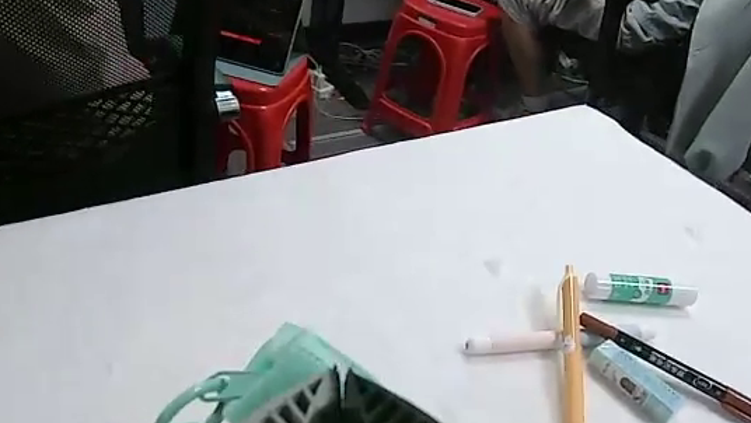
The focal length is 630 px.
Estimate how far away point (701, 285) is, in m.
0.43
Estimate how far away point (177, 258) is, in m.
0.40
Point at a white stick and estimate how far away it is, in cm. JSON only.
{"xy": [513, 341], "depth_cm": 37.2}
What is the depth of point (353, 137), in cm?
147.7
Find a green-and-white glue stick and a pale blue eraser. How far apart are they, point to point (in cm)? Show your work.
Green-and-white glue stick: at (641, 290), depth ≈ 40.9 cm
Pale blue eraser: at (634, 383), depth ≈ 36.1 cm
Offset across the image ≈ 5.6 cm
Depth offset = 40.9 - 36.1 = 4.8 cm
Distance = sqrt(offset across the image^2 + depth offset^2) = sqrt(5.6^2 + 4.8^2) = 7.4 cm
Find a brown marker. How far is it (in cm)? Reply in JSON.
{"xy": [685, 374], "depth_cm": 36.2}
